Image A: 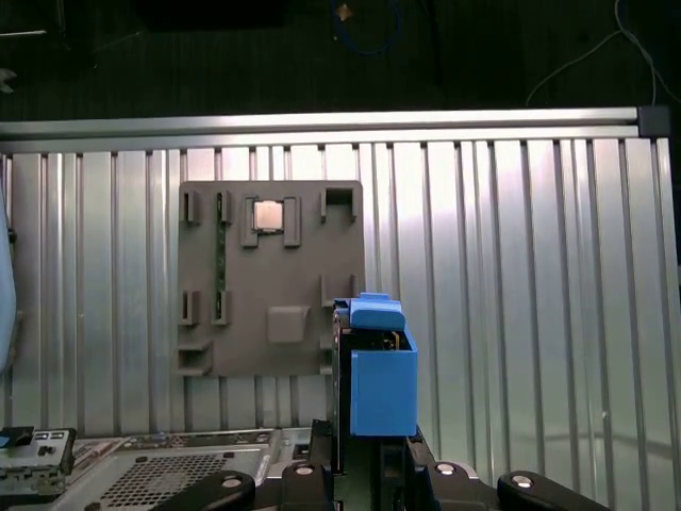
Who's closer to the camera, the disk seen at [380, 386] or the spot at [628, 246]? the disk seen at [380, 386]
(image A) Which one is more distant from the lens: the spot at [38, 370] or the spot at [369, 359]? the spot at [38, 370]
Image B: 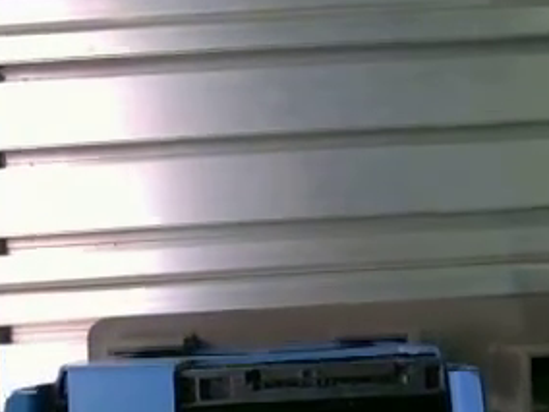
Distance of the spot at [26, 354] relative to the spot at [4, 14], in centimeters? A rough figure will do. 16 cm
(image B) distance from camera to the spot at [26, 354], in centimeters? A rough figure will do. 34 cm
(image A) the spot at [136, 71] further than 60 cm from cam yep
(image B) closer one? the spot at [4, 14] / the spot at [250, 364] the spot at [250, 364]
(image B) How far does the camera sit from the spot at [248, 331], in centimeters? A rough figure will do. 33 cm
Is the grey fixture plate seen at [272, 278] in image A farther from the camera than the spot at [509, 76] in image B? yep
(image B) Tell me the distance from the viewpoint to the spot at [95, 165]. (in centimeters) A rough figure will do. 35 cm
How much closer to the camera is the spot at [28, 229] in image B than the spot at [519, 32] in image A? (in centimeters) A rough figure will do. 100 cm
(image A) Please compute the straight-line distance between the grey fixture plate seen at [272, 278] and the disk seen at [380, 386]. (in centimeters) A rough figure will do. 35 cm
